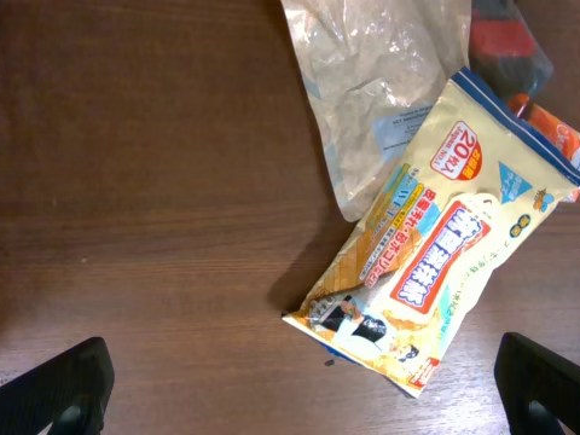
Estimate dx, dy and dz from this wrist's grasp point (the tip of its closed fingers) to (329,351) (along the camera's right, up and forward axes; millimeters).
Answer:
(29, -75, 224)

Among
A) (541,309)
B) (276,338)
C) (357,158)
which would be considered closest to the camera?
(357,158)

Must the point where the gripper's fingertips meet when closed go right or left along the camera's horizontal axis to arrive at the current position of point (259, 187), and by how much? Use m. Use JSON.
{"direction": "left", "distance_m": 0.027}

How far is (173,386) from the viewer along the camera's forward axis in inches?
12.09

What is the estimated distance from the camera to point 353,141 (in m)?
0.293

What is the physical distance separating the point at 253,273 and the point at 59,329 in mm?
147

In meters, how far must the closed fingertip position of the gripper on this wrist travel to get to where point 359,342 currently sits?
0.199

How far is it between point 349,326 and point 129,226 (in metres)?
0.176

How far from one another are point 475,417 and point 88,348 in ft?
1.195

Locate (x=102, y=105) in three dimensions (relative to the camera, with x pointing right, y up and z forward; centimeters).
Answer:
(-13.5, 8.1, 28.8)

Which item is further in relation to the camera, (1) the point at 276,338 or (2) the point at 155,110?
(1) the point at 276,338

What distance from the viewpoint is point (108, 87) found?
287 mm

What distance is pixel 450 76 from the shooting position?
0.954 ft

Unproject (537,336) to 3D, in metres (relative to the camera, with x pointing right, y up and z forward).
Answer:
(0.226, -0.109, 0.346)

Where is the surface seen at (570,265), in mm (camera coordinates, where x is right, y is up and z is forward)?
(257, -44, 345)

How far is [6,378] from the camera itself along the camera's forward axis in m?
0.292

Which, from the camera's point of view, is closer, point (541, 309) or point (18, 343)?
point (18, 343)

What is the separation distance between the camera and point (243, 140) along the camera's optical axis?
30.2cm

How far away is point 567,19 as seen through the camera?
32.9 cm

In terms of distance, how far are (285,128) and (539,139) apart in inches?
7.30

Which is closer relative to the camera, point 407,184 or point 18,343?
point 407,184

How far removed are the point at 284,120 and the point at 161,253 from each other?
0.138 metres

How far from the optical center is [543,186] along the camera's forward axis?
11.04 inches

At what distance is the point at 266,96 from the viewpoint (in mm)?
301

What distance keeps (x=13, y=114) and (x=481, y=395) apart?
0.437 metres

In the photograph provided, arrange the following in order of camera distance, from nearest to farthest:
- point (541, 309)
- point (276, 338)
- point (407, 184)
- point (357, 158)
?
point (407, 184) → point (357, 158) → point (276, 338) → point (541, 309)

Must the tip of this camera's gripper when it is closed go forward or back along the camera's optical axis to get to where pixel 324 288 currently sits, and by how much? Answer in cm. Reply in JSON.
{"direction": "forward", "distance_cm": 19.6}
